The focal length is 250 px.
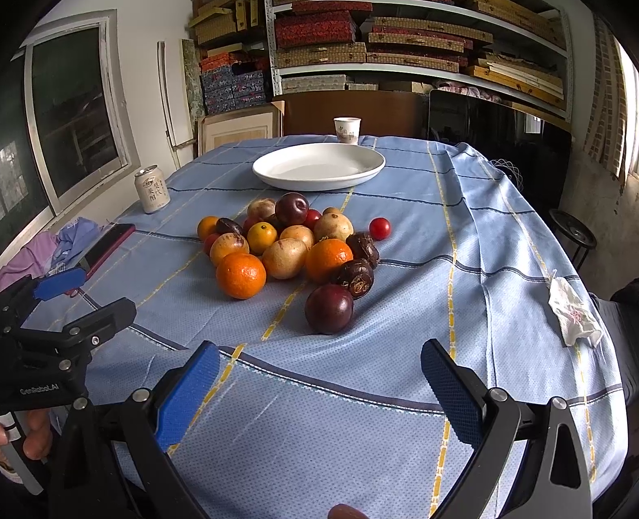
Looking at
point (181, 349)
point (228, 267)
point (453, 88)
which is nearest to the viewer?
point (181, 349)

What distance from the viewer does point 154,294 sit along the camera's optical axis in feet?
0.794

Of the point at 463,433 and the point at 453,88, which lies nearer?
the point at 463,433

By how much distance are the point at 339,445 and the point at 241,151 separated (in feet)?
2.535

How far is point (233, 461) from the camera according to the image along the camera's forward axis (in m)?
0.109

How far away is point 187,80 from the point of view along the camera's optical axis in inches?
49.43

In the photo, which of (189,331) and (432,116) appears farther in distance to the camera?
(432,116)

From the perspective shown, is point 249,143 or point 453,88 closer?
point 249,143

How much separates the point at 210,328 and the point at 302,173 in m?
0.379

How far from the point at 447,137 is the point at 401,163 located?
2.925 feet

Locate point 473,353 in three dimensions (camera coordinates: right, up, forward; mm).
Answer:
(126, -75, 167)

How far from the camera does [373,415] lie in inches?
5.45

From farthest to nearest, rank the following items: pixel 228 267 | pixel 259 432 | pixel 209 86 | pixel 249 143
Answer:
1. pixel 209 86
2. pixel 249 143
3. pixel 228 267
4. pixel 259 432

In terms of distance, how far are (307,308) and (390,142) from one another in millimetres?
653

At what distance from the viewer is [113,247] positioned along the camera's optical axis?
340mm

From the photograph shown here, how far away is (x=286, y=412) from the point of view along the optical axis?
0.455 feet

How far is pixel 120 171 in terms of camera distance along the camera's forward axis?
1.086 meters

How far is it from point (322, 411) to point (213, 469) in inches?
3.26

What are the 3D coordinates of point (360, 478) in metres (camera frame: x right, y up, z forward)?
(0.024, -0.127, 0.103)

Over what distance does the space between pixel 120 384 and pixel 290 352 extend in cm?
14.9

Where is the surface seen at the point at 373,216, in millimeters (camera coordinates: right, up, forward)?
(76, 61, 346)

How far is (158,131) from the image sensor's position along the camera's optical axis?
1.220 metres

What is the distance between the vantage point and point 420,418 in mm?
133
